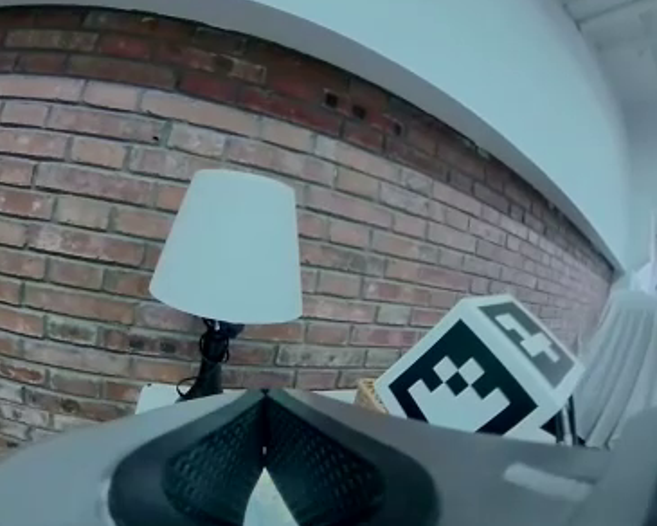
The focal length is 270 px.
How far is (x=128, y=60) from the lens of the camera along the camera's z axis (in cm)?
35.9

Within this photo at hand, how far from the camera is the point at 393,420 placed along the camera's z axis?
0.273 ft

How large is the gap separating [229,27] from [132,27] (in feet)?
0.68

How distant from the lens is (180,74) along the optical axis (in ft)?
1.36

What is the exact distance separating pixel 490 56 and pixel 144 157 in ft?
3.03

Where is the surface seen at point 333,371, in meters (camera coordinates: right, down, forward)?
(0.020, 0.272, 0.662)

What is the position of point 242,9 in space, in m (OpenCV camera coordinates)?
(-0.127, -0.446, 0.354)

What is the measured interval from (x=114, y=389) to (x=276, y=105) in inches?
27.34

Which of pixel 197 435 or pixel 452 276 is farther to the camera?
pixel 452 276

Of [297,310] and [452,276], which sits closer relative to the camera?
[297,310]

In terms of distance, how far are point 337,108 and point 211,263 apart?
0.49 m

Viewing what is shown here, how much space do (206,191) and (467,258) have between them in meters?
0.81

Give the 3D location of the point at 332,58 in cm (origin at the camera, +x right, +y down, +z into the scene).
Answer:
(2.5, -42.2, 49.1)

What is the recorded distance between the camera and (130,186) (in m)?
0.40

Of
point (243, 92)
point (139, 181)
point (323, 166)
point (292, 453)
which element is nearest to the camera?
point (292, 453)

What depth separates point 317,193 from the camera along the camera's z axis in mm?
581

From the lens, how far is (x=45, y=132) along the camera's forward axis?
0.30 meters

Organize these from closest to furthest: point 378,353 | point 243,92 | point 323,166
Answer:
point 243,92, point 323,166, point 378,353

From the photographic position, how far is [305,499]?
8.0 centimetres

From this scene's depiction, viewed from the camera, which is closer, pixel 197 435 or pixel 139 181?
pixel 197 435

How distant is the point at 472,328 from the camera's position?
0.12 metres

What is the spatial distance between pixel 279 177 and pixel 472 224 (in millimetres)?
634

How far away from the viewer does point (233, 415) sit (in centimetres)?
8.2
